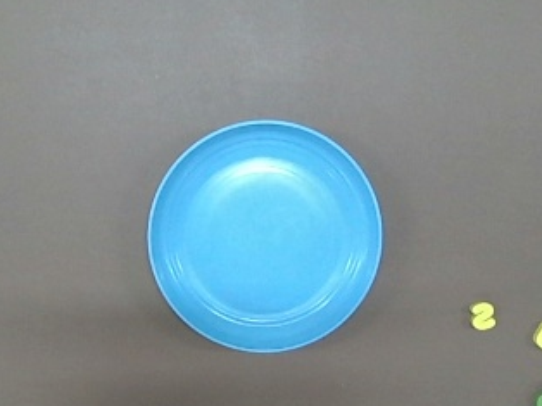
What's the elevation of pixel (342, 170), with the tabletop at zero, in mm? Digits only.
17

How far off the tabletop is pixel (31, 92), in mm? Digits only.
0

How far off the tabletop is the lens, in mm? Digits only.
588

